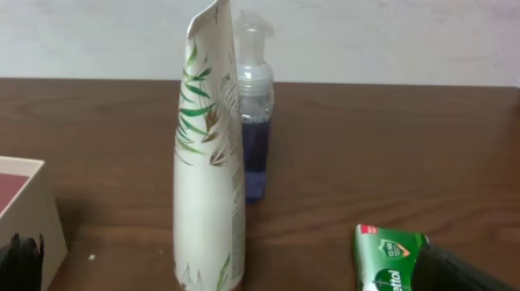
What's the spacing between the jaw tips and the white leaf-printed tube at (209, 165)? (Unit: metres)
0.108 metres
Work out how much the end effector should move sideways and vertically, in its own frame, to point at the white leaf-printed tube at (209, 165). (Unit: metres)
Left 0.009 metres, down 0.028 metres
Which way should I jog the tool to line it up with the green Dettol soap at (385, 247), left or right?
Right
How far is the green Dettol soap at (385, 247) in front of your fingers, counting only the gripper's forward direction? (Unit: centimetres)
15.7 centimetres
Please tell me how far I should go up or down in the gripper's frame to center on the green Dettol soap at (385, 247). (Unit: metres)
Down 0.130 metres
